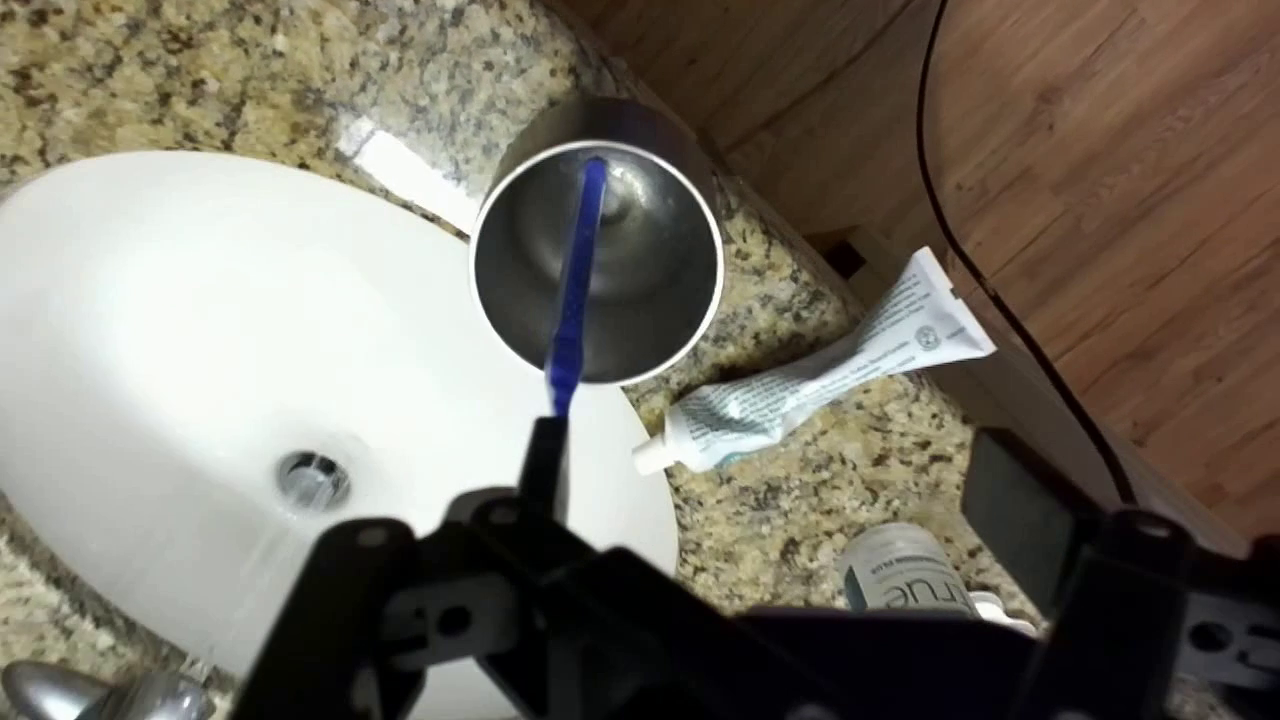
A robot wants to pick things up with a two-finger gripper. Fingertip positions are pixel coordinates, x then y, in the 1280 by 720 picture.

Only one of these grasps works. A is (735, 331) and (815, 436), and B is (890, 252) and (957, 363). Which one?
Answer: A

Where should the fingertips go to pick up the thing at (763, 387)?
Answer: [[764, 341], [812, 423]]

